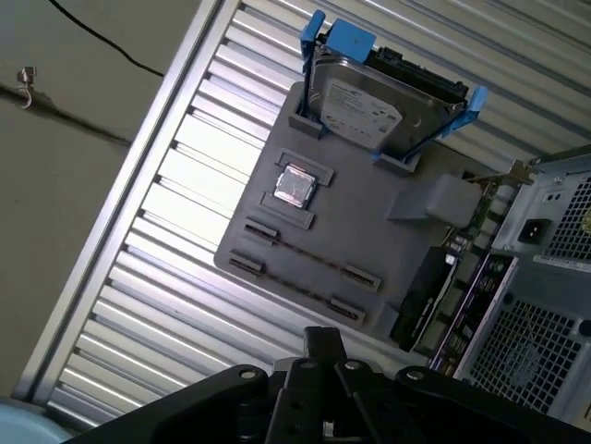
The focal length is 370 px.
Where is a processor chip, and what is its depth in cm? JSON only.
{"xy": [294, 187], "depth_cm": 35.6}
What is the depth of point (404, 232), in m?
0.367
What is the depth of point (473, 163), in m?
0.371
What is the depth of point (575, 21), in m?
0.371
